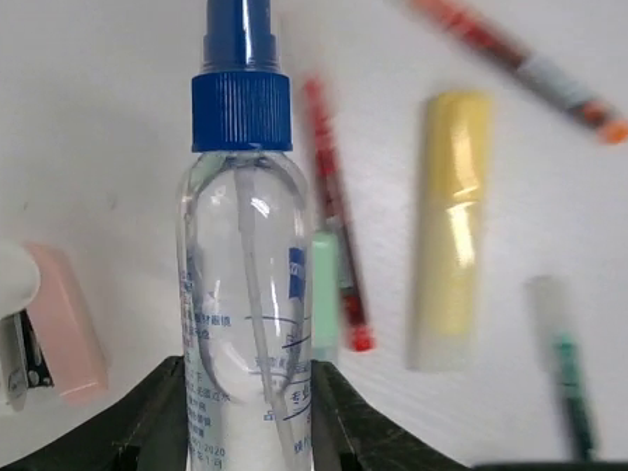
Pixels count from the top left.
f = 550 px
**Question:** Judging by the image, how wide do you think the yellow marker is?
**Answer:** about 1.0 inches

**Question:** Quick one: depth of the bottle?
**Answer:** about 4.5 inches

